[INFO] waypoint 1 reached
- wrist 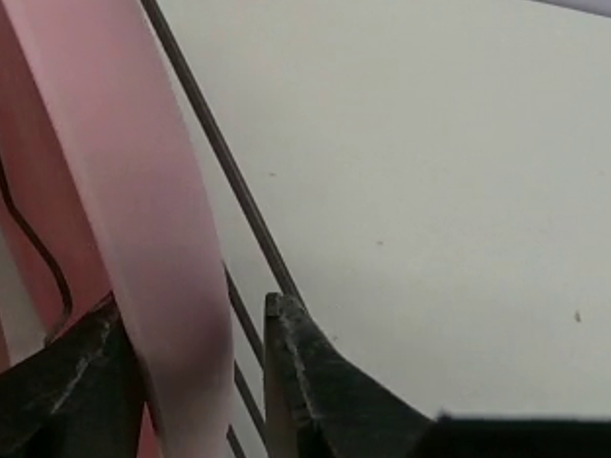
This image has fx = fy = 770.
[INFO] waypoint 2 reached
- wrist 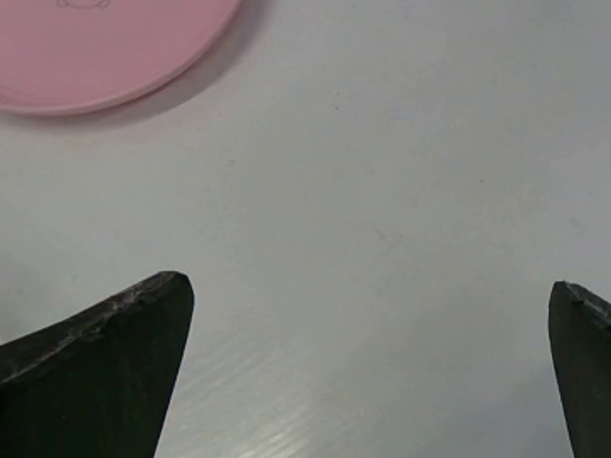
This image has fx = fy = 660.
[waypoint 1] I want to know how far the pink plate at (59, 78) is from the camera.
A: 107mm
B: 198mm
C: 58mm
A: 107mm
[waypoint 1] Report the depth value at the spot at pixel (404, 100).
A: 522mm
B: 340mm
B: 340mm
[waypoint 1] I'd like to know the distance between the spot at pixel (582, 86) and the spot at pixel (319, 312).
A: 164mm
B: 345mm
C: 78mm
A: 164mm
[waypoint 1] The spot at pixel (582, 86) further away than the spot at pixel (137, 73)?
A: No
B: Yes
B: Yes
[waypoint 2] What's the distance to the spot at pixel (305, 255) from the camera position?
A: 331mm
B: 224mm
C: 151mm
A: 331mm
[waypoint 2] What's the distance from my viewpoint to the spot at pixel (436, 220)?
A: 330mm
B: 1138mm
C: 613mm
A: 330mm
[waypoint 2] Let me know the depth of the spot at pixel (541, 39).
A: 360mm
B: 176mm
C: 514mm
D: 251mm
A: 360mm
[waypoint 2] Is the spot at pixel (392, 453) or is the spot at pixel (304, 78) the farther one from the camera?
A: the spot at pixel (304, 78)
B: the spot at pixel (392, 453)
A: the spot at pixel (304, 78)
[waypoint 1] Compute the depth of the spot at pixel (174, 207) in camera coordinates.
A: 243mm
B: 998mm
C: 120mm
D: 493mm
C: 120mm
